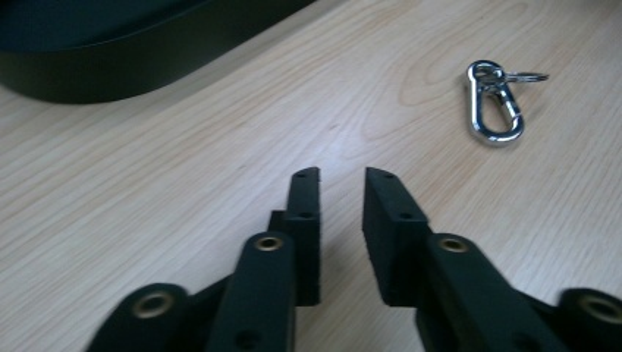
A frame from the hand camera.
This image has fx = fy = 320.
Depth of the snap hook located at column 498, row 110 from the viewer? Give it in inches. Digits only. Answer: 6.1
How far from the camera would you say the point at column 22, row 52 is? Give it in inches. Digits only. Answer: 5.2
Tell me whether the point at column 467, row 55 is closer to the camera than the point at column 338, row 156. Yes or no? Answer: no
The point at column 495, row 24 or the point at column 599, row 263, which one's closer? Answer: point at column 599, row 263
